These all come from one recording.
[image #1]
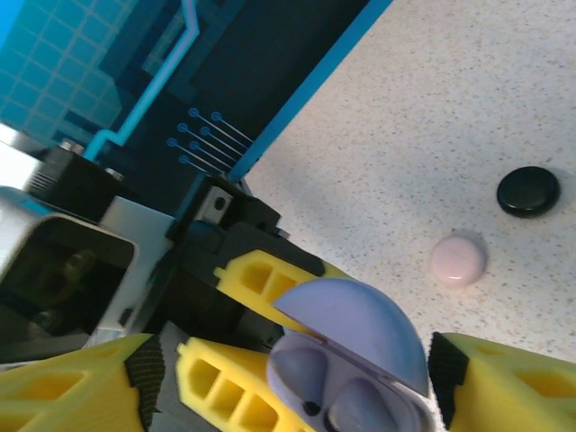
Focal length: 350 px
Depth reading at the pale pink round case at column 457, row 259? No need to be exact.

Depth: 329 mm.

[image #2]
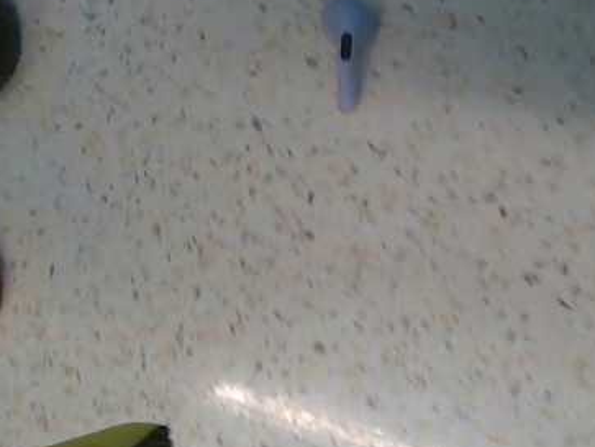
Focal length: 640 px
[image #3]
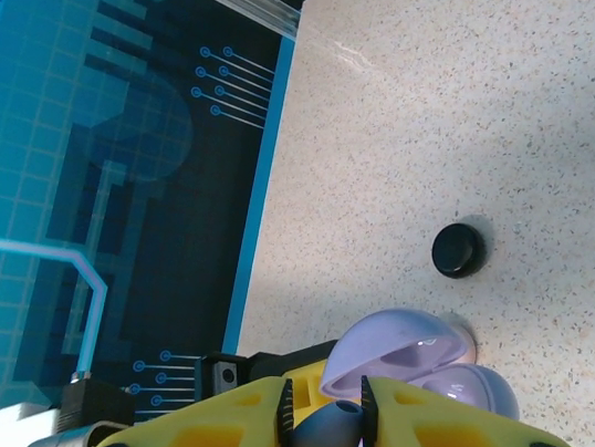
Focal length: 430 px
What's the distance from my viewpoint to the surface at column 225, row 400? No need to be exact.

Around 77 mm.

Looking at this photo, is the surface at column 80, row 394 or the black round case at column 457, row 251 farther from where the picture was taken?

I think the black round case at column 457, row 251.

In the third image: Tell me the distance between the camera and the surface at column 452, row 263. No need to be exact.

Close to 366 mm.

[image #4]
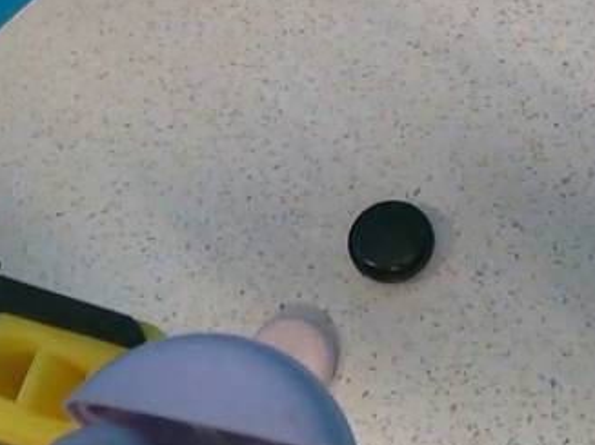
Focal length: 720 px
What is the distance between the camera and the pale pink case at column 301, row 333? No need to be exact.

386 mm or so.

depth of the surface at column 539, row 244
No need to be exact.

Estimated at 388 mm.

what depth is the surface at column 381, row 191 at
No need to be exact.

The depth is 434 mm.

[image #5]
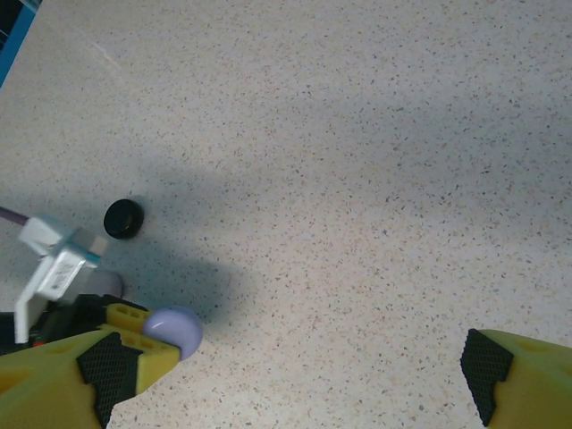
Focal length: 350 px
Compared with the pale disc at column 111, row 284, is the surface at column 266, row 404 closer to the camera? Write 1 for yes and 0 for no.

1

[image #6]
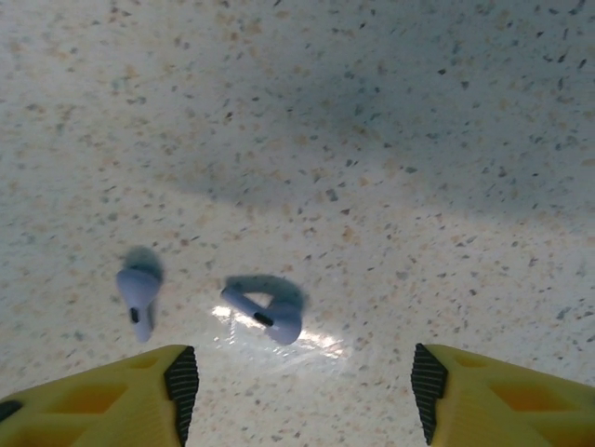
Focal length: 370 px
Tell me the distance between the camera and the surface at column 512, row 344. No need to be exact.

The depth is 141 mm.

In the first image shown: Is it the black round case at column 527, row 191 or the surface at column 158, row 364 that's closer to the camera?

The nearer one is the surface at column 158, row 364.

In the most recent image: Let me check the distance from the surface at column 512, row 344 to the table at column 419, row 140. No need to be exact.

89 mm or so.

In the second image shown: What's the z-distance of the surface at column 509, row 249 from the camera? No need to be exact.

The depth is 183 mm.

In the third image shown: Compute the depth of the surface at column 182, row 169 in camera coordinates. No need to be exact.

Roughly 747 mm from the viewpoint.

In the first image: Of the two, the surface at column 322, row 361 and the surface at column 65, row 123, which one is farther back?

The surface at column 65, row 123 is further.

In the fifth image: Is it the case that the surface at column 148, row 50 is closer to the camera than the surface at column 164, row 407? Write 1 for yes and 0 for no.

0

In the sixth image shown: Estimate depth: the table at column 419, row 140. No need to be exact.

Approximately 122 mm.

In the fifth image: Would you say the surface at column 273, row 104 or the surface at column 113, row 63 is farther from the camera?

Probably the surface at column 113, row 63.

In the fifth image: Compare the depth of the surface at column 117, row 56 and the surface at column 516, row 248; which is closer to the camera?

The nearer one is the surface at column 516, row 248.

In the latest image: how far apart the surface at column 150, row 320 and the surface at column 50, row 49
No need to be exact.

About 105 mm, straight-line.

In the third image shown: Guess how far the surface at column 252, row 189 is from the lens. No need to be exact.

The surface at column 252, row 189 sits about 810 mm away.

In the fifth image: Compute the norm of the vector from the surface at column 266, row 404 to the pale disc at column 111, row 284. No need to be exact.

Best guess: 217 mm.

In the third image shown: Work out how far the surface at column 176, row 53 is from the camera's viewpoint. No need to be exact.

Close to 745 mm.

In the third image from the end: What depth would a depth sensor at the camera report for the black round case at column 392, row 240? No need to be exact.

395 mm, roughly.

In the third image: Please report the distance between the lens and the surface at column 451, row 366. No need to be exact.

I'd estimate 115 mm.

